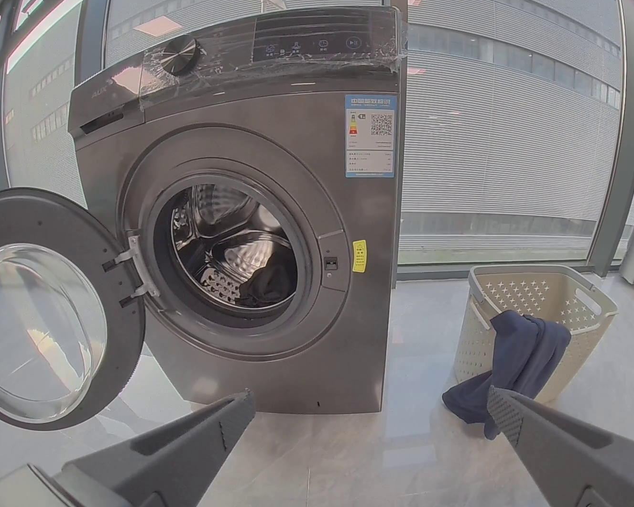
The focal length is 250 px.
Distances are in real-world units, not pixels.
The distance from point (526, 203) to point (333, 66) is 1315 millimeters.
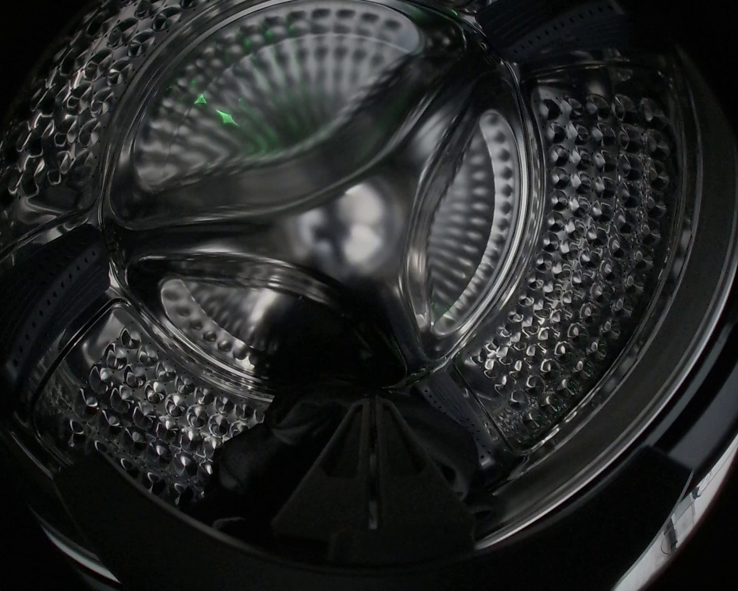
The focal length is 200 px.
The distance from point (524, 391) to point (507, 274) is 169 millimeters.
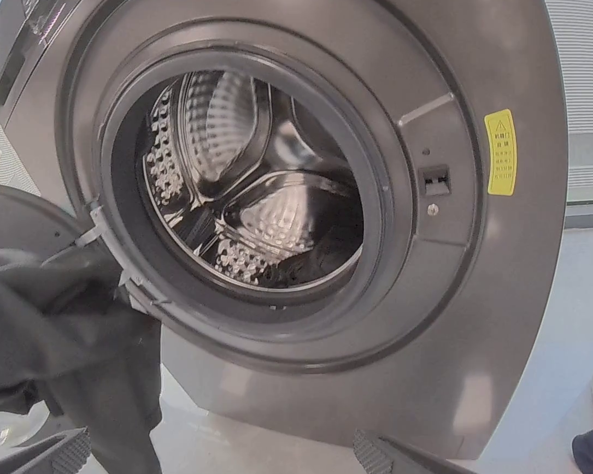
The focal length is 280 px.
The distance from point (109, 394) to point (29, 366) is 92 millimeters.
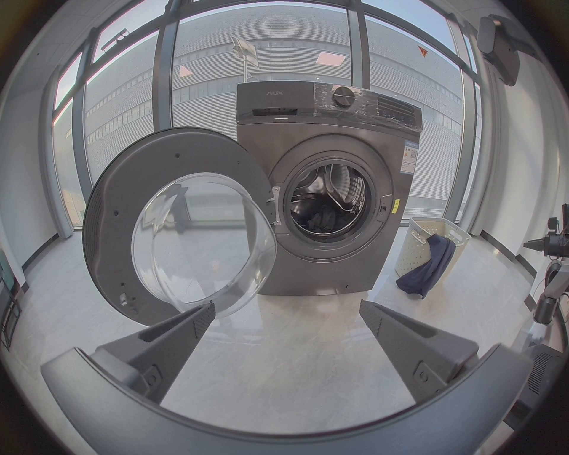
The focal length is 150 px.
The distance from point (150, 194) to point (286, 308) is 671 millimeters.
